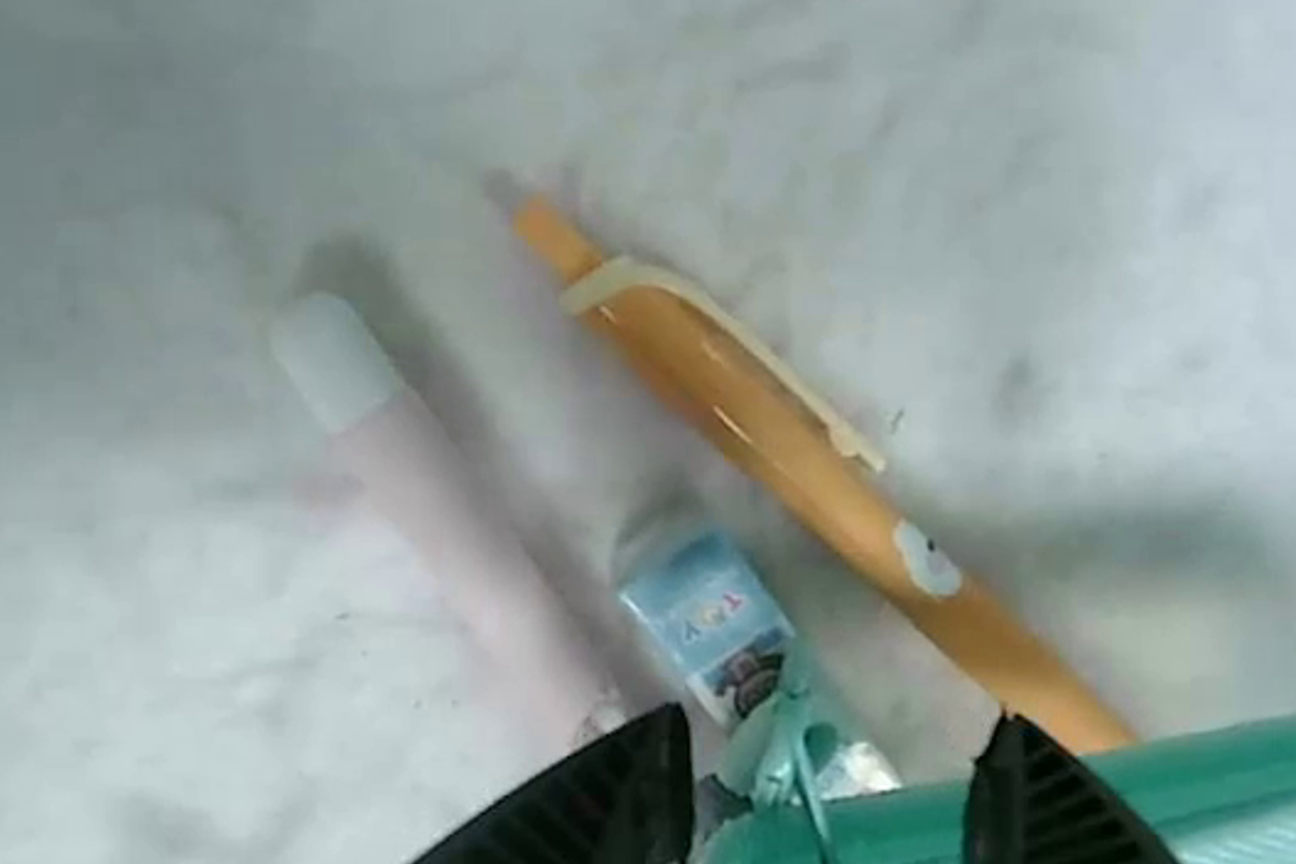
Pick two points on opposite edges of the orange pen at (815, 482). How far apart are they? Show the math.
Actual size ≈ 1.5 cm
Endpoints: (791, 511), (859, 434)
Apparent size = √((859 - 791)² + (511 - 434)²) = 103 px
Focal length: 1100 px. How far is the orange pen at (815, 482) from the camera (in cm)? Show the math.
Depth = focal length × actual size / apparent size = 1100 × 1.5 / 103 = 16.0 cm
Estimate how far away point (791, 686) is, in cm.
15.3
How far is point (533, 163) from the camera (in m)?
0.144
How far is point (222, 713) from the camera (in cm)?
15.6
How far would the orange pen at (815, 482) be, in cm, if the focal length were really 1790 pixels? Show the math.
Depth = focal length × actual size / apparent size = 1790 × 1.5 / 103 = 26.1 cm
